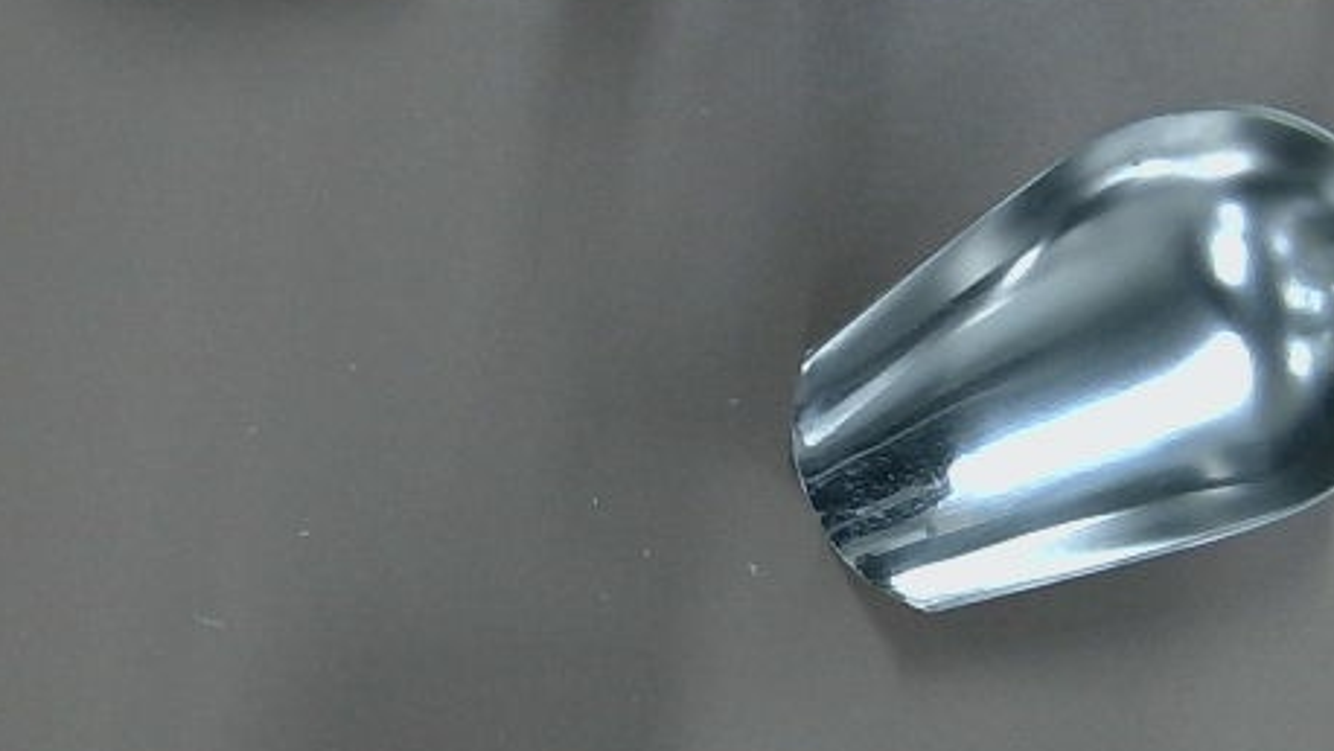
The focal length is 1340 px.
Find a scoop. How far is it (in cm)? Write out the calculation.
Position in the image: (1122, 368)
Endpoints: (1187, 114), (1293, 510)
Apparent span = sqrt((1293 - 1187)**2 + (510 - 114)**2) = 410 px
True span ~ 9.7 cm
Distance from the camera = focal length * true span / apparent span = 1340 * 9.7 / 410 = 31.7 cm
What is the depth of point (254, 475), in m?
0.351
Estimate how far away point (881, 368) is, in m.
0.340
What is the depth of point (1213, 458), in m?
0.323
